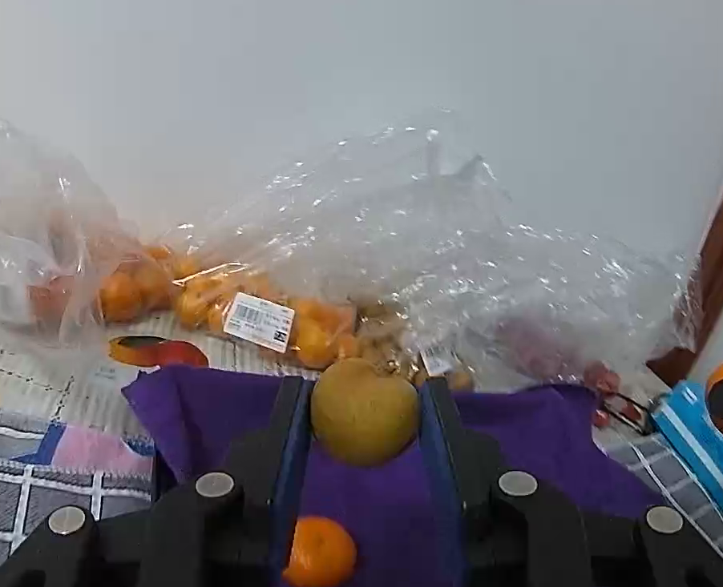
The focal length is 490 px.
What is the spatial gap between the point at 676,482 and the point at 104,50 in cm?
66.9

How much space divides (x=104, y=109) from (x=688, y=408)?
64.7 centimetres

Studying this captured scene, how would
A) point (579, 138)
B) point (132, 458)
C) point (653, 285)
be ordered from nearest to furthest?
point (132, 458), point (653, 285), point (579, 138)

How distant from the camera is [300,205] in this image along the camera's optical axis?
0.404 metres

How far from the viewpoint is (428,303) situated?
43.5 centimetres

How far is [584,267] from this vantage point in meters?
0.365

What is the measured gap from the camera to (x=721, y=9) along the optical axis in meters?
0.460

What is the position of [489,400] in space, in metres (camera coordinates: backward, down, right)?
(-0.390, 0.089, 0.105)

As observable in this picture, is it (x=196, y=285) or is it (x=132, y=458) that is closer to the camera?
(x=132, y=458)

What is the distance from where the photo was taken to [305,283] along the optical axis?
0.423 metres

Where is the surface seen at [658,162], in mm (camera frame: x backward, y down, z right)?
(-546, -167, 391)

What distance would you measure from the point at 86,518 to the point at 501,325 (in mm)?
394

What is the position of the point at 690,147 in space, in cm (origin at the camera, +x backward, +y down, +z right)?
(-54.8, -19.5, 45.5)

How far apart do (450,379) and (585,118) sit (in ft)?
1.095

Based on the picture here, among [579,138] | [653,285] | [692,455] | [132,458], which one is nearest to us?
[132,458]

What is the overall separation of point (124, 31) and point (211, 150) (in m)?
0.142

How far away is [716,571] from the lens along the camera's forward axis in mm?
52

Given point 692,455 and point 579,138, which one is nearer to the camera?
point 692,455

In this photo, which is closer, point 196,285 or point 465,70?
point 196,285

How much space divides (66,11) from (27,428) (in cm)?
35.4

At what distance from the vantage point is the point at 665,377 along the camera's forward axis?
690 mm

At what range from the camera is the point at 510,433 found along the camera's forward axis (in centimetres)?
39.3

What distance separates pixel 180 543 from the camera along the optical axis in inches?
2.51
